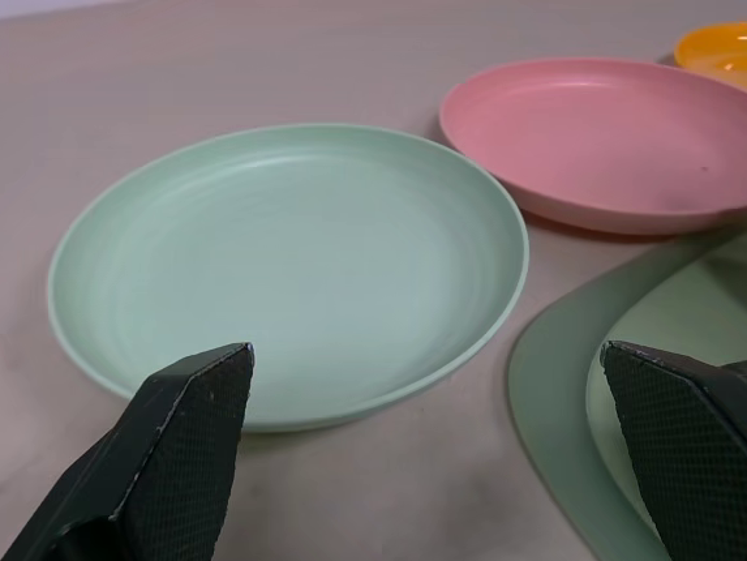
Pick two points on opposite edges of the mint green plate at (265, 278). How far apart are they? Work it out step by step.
Physical span: about 18.2 cm
Endpoints: (49, 286), (527, 269)
Span in pixels = sqrt((527 - 49)^2 + (286 - 269)^2) = 478 px
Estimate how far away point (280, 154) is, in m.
0.288
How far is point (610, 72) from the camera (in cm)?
35.3
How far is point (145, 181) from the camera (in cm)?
25.6
